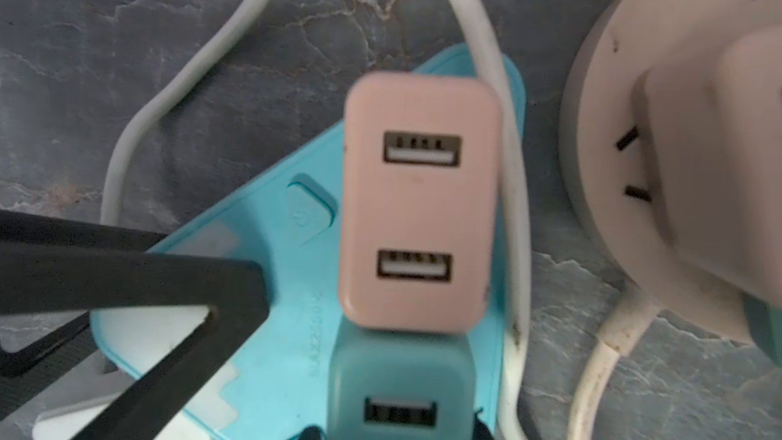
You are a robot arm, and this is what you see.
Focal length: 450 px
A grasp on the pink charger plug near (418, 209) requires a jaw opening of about 2.7 centimeters.
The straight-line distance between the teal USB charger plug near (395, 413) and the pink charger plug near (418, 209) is 3.4 centimeters.
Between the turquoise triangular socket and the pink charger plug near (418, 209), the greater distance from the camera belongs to the turquoise triangular socket.
